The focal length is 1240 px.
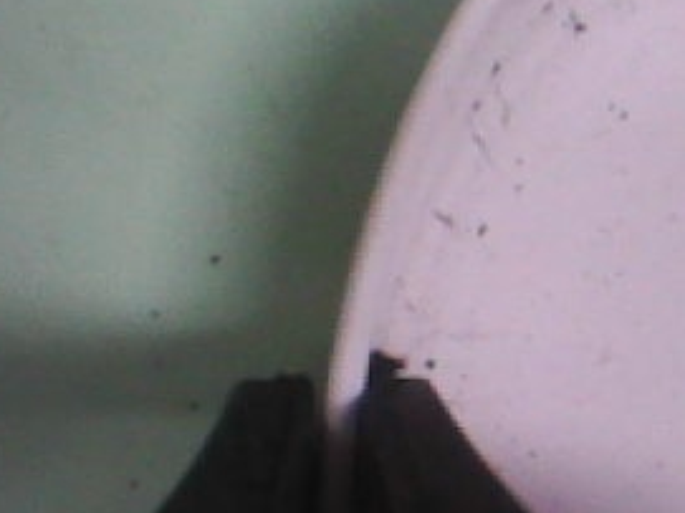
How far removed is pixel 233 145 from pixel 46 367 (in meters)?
0.035

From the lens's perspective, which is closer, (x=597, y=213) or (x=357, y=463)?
(x=357, y=463)

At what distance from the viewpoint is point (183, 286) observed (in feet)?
0.460

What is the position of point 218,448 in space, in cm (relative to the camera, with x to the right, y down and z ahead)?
(-1.0, 1.6, 10.3)

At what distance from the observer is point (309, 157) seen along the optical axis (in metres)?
0.152

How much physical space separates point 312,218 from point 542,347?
0.032m

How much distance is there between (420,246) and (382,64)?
0.109 ft

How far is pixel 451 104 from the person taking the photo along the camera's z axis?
0.136 metres

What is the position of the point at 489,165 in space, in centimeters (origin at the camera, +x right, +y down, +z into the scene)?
(1.7, -1.1, 14.5)

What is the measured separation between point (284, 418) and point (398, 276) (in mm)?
28

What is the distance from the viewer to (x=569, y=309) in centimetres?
15.3

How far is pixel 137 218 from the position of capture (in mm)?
138

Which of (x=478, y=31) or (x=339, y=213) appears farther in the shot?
(x=339, y=213)

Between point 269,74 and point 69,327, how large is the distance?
1.59 inches

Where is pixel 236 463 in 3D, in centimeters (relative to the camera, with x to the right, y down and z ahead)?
(-0.9, 1.7, 10.0)

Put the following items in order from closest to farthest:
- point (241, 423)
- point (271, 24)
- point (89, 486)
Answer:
point (241, 423) < point (89, 486) < point (271, 24)

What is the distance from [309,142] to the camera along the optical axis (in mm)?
152

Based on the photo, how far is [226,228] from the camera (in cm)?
14.4

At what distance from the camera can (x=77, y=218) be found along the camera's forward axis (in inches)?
5.30

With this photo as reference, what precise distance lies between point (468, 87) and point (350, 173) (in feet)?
0.071

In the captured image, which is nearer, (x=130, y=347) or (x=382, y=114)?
(x=130, y=347)

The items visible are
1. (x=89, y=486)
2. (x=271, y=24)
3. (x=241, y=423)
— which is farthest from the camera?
(x=271, y=24)

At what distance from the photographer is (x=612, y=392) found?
0.156 meters
